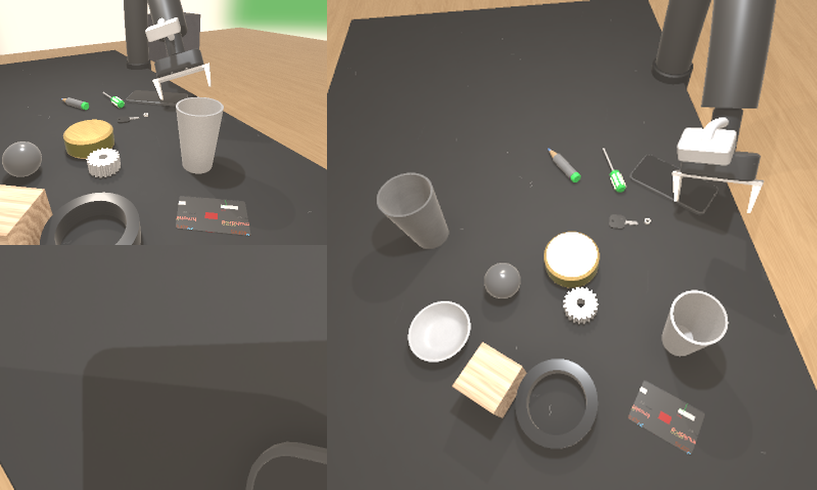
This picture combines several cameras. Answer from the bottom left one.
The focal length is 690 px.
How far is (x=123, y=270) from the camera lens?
0.178 m

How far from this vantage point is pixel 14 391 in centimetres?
19.2

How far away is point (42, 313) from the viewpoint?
0.187 m

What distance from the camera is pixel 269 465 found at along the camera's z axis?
0.161 metres

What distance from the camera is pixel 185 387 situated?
175mm

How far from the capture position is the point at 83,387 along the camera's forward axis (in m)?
0.185
